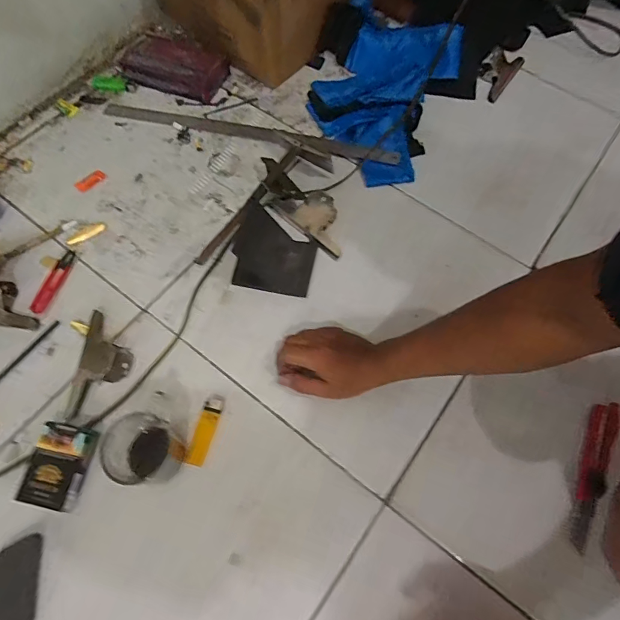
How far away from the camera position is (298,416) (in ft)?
1.75

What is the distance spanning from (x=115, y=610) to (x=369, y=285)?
0.49m

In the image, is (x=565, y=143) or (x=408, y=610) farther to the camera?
(x=565, y=143)

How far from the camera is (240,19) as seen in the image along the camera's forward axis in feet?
2.26

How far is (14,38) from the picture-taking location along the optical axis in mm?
657

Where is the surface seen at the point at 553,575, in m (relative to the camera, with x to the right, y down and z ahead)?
(0.265, 0.288, 0.462)

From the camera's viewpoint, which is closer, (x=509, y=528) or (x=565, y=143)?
(x=509, y=528)

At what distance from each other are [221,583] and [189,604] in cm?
3.8

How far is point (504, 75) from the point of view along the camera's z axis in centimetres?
77.3

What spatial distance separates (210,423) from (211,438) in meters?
0.02

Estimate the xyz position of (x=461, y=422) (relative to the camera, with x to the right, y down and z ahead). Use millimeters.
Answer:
(190, 141, 532)

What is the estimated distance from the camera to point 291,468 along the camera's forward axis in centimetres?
50.8

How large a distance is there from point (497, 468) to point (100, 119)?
2.692 feet

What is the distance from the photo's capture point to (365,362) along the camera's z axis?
496 millimetres

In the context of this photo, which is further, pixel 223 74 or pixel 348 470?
pixel 223 74

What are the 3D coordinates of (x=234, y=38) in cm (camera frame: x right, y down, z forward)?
(-13.0, -46.5, 72.6)

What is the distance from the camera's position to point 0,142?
0.71m

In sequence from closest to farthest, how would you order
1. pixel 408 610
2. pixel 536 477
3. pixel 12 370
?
pixel 408 610 → pixel 536 477 → pixel 12 370

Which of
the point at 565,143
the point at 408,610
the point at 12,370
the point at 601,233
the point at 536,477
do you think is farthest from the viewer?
the point at 565,143

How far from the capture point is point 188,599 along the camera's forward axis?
458 mm

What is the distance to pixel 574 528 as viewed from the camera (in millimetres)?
476

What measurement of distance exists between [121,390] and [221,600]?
0.27m

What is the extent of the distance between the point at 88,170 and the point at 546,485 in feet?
2.60
